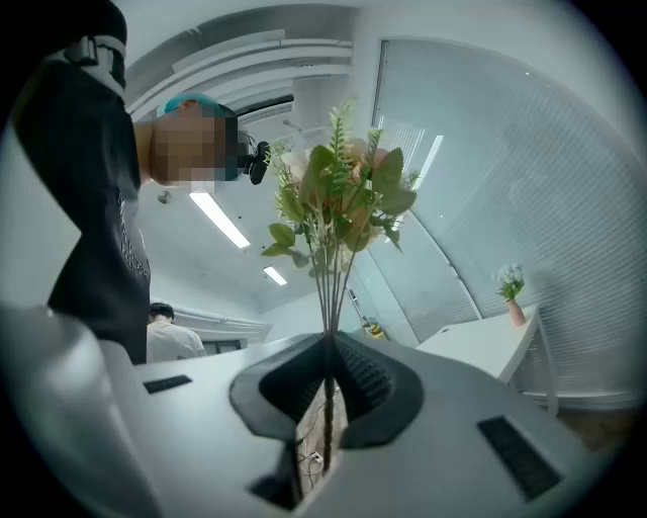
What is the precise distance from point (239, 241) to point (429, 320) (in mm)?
2517

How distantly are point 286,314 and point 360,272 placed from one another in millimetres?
2670

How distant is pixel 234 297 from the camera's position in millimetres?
3299

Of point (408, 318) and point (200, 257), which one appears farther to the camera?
point (200, 257)

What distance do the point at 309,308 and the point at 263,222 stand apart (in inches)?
107.94

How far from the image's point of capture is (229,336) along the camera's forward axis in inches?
111.51

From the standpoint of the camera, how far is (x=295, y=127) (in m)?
1.369

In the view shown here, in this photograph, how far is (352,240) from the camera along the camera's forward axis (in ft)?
0.377

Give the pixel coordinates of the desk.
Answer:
(486, 348)

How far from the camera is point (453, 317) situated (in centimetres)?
94.4

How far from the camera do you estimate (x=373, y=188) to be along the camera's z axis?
0.362 ft

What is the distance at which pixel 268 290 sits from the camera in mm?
4516

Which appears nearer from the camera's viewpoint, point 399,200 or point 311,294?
point 399,200

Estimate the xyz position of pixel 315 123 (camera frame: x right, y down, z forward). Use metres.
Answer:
(-0.154, -1.748, 1.646)

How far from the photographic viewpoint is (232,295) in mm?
3246

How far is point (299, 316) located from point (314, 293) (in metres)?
0.781

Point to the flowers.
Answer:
(339,197)

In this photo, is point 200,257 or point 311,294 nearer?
point 200,257

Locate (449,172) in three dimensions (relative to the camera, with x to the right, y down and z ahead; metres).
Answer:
(0.655, -0.449, 0.630)
